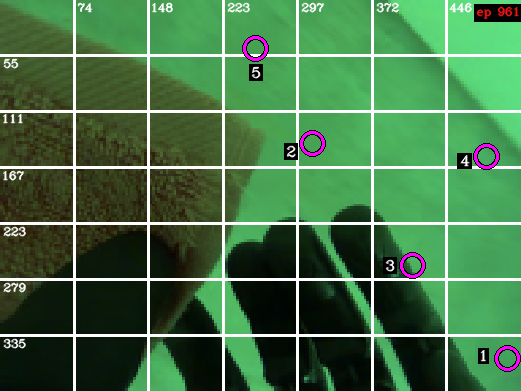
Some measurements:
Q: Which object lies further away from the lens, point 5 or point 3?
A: point 3
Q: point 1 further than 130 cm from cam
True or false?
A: false
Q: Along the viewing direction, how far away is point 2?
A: 61.6 cm
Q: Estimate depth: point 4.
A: 72.4 cm
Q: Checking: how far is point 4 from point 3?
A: 21.1 cm
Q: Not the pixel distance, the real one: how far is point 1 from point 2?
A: 65.7 cm
